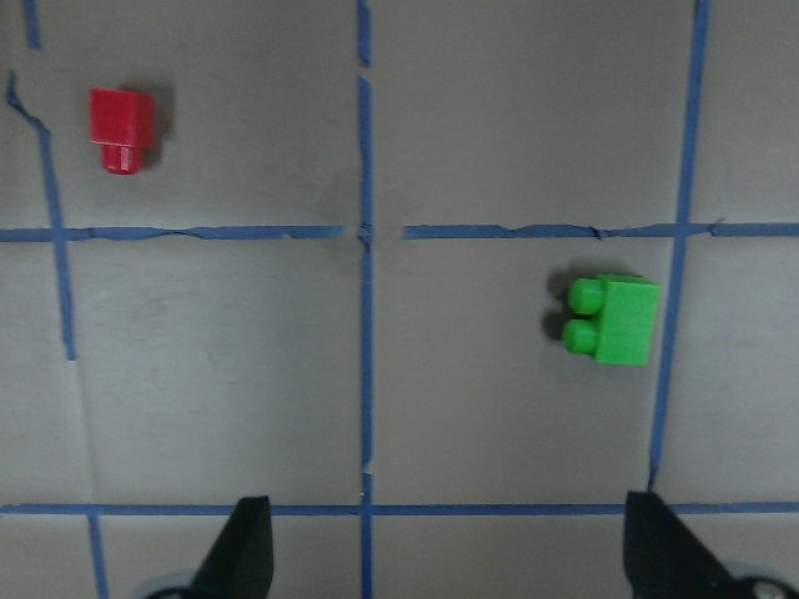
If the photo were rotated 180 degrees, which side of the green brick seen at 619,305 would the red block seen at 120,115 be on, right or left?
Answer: Right
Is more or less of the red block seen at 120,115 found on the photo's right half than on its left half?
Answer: Less
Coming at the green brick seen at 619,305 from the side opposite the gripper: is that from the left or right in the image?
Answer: Right
